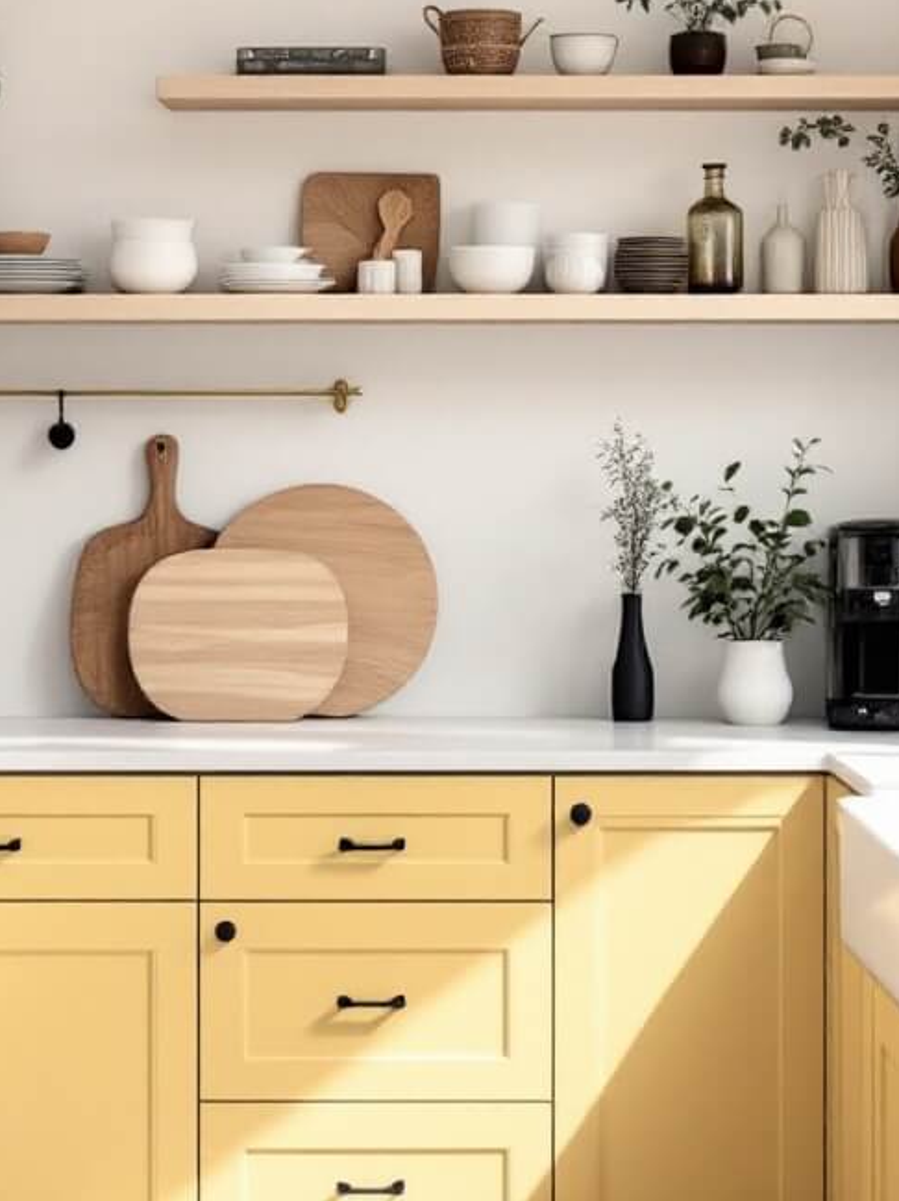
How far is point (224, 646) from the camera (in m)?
4.316
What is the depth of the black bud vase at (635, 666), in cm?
424.6
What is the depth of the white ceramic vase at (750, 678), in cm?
419.5
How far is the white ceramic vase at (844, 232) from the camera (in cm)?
427.3
